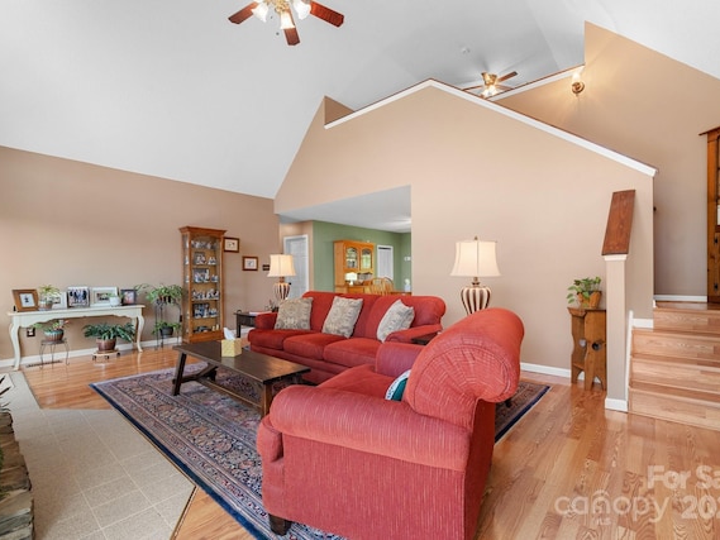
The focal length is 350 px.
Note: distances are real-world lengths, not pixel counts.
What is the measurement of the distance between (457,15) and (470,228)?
9.36ft

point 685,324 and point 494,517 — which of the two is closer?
point 494,517

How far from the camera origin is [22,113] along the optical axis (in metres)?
4.10

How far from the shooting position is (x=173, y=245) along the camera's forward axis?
5.64 m

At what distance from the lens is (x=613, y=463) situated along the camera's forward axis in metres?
1.92

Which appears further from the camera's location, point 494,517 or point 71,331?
point 71,331

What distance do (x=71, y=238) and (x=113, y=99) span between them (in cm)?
190

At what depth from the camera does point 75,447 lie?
229cm

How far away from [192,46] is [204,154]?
161 cm

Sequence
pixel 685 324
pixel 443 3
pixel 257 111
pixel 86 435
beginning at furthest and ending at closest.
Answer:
pixel 257 111 → pixel 443 3 → pixel 685 324 → pixel 86 435

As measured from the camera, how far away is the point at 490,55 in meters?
5.40

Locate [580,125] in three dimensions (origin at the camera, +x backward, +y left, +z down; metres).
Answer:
(-4.58, -2.96, -1.94)

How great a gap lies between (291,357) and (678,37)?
4.92 meters

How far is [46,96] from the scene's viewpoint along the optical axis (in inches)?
160

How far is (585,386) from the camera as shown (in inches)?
122

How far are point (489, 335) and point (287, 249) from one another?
7398mm

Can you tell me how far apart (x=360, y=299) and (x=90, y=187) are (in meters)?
4.11

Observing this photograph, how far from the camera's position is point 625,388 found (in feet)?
8.66

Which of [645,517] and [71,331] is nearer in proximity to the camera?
[645,517]

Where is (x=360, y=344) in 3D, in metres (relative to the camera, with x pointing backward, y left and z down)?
(-3.14, -0.01, 0.67)

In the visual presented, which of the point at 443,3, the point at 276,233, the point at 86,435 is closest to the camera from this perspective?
the point at 86,435

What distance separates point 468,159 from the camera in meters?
4.18

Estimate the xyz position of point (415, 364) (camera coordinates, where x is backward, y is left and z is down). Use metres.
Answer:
(-1.20, -0.20, 0.33)
